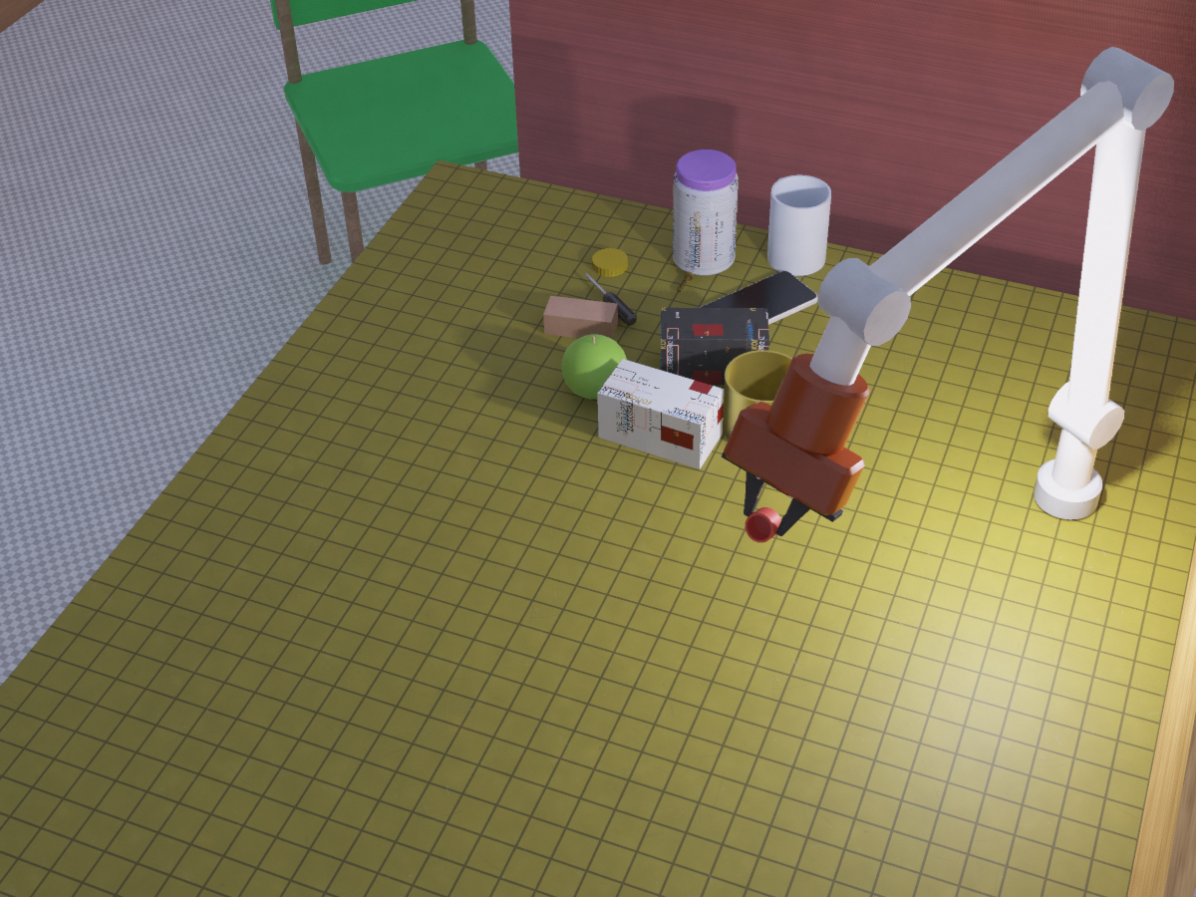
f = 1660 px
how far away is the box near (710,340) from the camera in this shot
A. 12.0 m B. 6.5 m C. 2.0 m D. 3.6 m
C

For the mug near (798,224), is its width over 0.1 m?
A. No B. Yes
A

